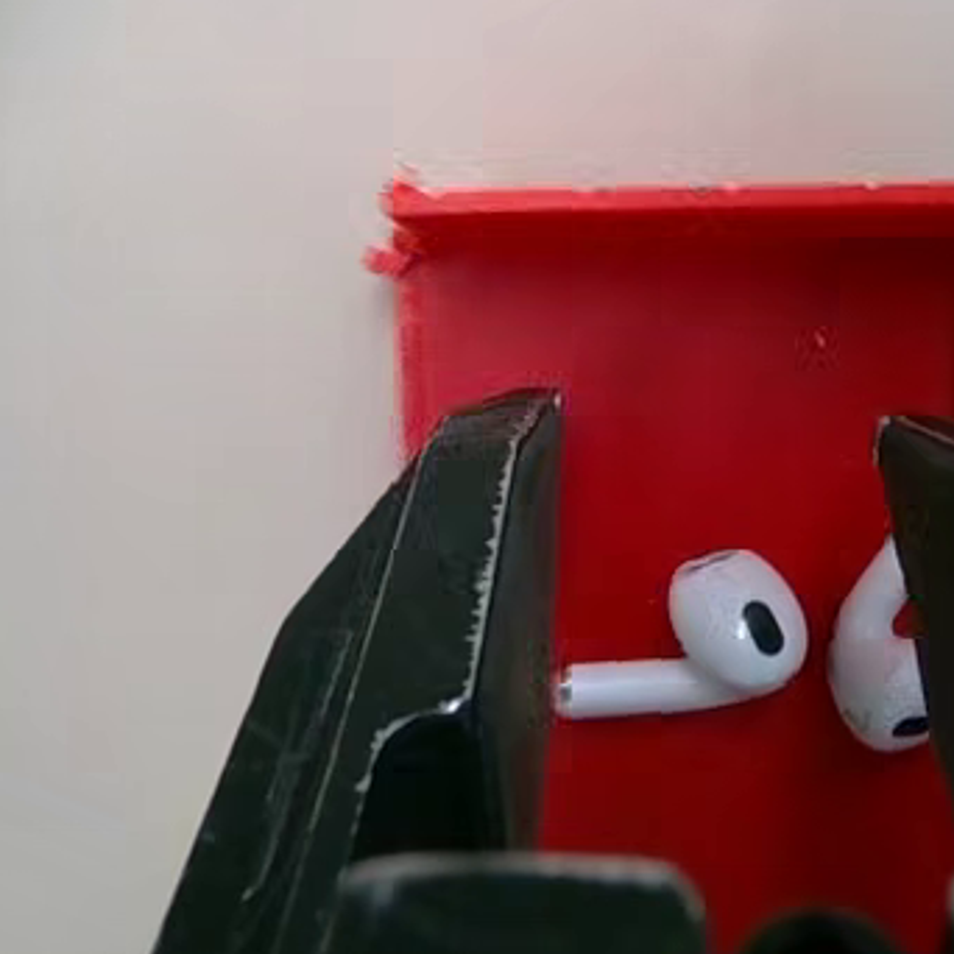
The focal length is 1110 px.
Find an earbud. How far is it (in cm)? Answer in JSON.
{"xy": [874, 676], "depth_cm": 14.2}
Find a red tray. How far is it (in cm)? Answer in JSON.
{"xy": [726, 336], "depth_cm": 14.8}
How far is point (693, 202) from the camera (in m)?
0.112
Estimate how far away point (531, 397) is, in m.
0.106
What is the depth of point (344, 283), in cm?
14.4
